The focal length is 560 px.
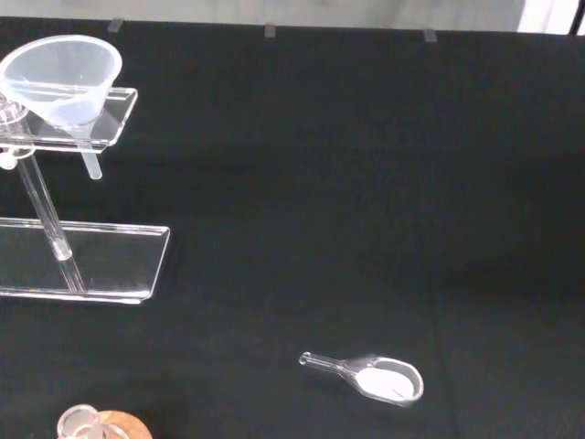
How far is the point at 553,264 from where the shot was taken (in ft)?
1.94

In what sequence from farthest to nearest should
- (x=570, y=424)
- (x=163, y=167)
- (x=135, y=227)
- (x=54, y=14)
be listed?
1. (x=54, y=14)
2. (x=163, y=167)
3. (x=135, y=227)
4. (x=570, y=424)

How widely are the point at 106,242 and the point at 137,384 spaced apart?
6.77 inches

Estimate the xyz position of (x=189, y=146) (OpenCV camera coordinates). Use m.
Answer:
(-0.134, -0.094, 0.710)

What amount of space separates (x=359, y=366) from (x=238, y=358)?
0.11m

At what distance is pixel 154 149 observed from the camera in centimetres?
70.4

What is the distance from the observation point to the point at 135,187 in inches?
25.75

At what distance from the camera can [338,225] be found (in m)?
0.62

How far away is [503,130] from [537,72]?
0.18 m

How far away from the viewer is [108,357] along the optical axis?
498 mm

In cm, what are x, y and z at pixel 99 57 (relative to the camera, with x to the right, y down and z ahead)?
(-15.3, -12.8, 43.9)

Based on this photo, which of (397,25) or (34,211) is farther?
(397,25)

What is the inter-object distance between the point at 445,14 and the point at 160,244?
0.93 metres

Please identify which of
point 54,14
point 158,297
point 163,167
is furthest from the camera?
point 54,14

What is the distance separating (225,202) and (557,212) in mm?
382

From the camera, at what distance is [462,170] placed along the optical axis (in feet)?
2.28

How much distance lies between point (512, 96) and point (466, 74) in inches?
3.09

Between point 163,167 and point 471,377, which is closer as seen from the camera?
point 471,377

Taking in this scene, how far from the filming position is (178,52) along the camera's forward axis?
0.87 meters

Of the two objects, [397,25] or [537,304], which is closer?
[537,304]

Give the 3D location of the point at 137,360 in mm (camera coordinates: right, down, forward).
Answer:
(-139, 124, 497)

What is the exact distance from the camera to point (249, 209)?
635 mm

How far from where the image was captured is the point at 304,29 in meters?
0.94
